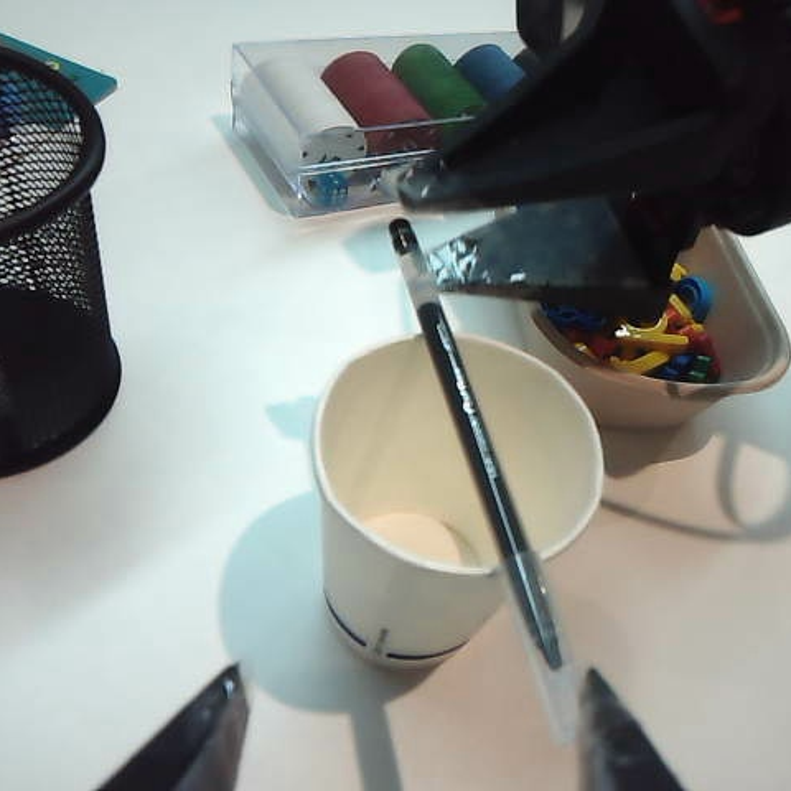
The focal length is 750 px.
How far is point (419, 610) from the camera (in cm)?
18.5
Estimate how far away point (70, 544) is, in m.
0.228
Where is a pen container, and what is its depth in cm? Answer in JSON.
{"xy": [28, 346], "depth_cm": 21.8}
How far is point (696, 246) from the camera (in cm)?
35.5
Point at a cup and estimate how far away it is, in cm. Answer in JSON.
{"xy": [412, 584], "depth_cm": 17.0}
